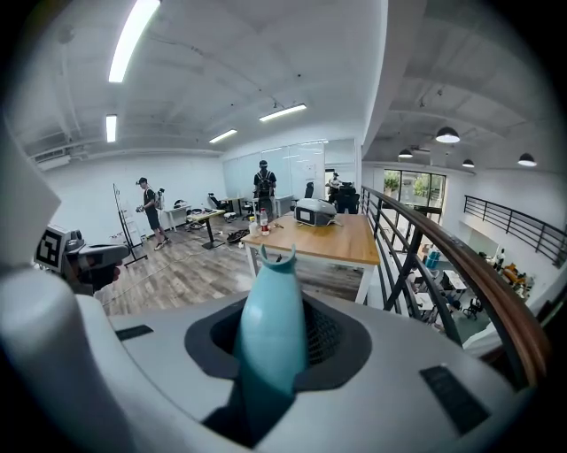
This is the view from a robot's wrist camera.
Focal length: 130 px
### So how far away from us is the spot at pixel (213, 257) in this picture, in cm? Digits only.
230.7

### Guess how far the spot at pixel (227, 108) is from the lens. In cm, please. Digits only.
310.3

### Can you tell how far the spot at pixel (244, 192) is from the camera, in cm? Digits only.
527.4

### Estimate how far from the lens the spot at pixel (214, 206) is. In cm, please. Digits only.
555.3

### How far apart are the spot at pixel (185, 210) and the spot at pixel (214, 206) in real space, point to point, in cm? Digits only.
130.9

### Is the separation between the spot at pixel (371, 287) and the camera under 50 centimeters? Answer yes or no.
No

